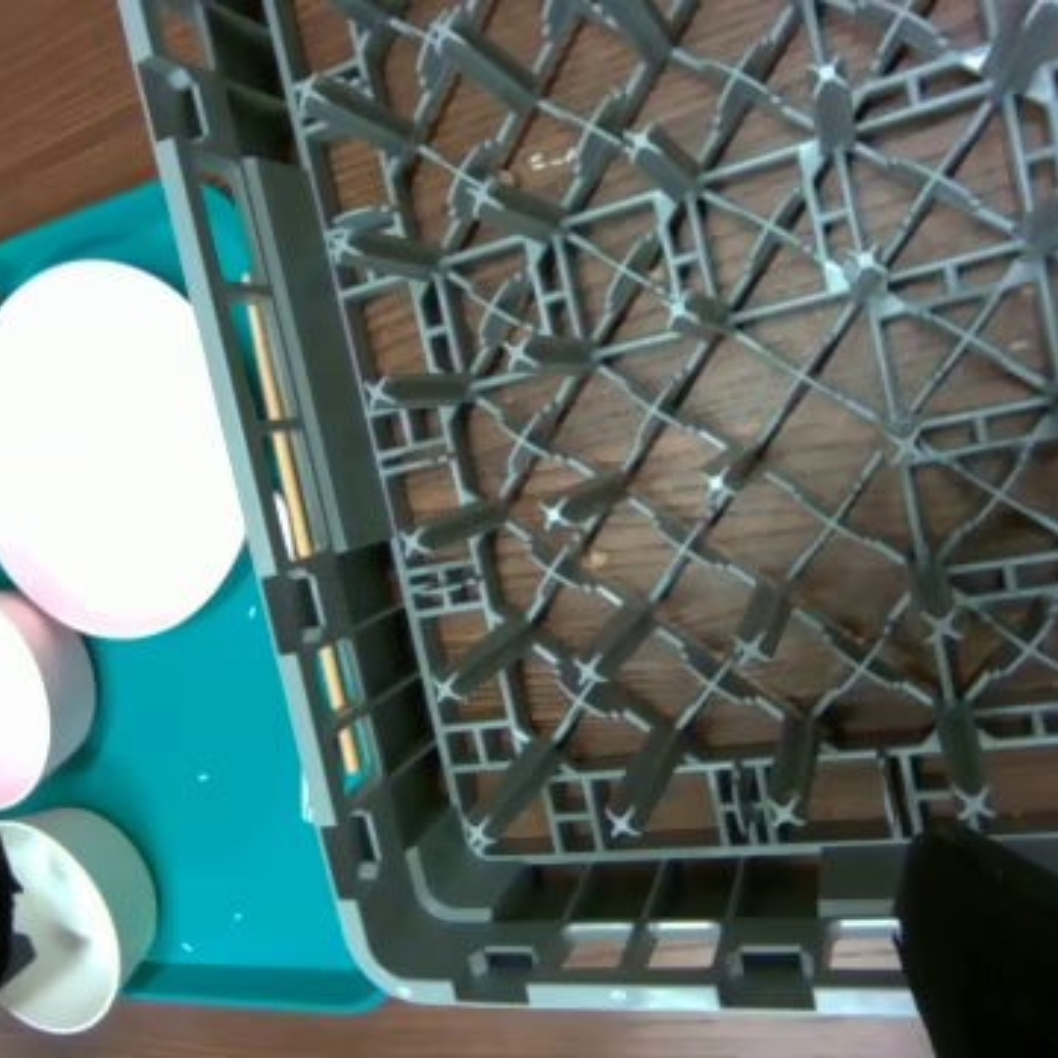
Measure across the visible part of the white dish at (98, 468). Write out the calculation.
Actual size ≈ 18.3 cm
Opposite edges: (50, 271), (138, 636)
Size in the image = √((138 - 50)² + (636 - 271)²) = 375 px
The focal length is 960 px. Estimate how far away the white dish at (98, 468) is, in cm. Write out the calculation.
Distance from the camera = focal length × actual size / size in the image = 960 × 18.3 / 375 = 46.8 cm
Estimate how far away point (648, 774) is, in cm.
34.6
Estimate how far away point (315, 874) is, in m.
0.48
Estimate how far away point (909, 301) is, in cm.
32.6
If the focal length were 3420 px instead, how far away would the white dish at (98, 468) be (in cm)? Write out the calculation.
Distance from the camera = focal length × actual size / size in the image = 3420 × 18.3 / 375 = 166.9 cm
